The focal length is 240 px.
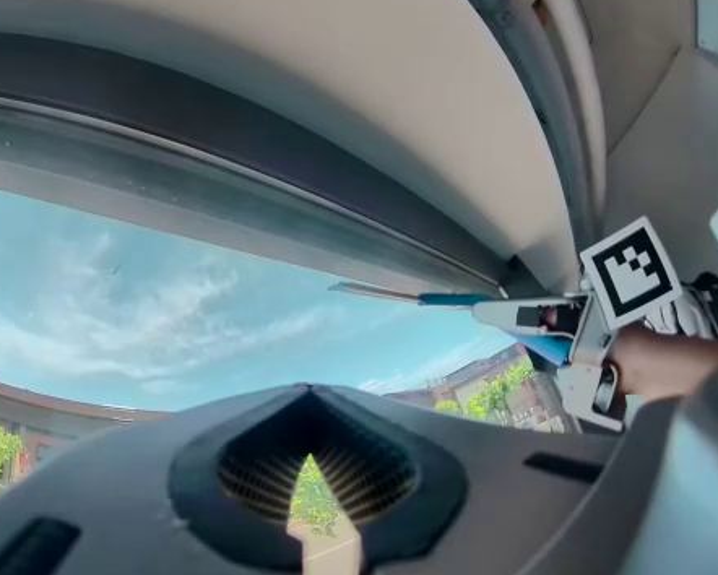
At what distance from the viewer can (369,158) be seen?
1.236ft

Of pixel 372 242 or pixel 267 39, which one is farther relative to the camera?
pixel 372 242

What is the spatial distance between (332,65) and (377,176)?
0.644 feet

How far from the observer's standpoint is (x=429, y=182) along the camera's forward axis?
46.3cm

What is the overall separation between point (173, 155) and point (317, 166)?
196mm

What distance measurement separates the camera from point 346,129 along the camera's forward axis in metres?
0.32

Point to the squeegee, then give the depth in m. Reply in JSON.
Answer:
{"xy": [426, 298], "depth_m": 0.300}

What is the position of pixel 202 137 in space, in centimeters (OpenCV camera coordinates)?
(-17.5, -17.5, 21.3)

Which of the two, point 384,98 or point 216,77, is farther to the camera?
point 384,98

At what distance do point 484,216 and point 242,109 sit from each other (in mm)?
611

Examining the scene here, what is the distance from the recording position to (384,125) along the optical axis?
1.092 ft

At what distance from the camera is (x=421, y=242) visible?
51.7cm

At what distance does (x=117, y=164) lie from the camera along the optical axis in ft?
0.60

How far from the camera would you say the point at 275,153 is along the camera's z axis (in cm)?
27.8

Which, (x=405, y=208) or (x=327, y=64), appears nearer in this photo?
(x=327, y=64)

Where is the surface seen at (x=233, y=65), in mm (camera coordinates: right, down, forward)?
(-134, -261, 193)

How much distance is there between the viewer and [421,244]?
0.52m

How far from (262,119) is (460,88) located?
12.13 inches
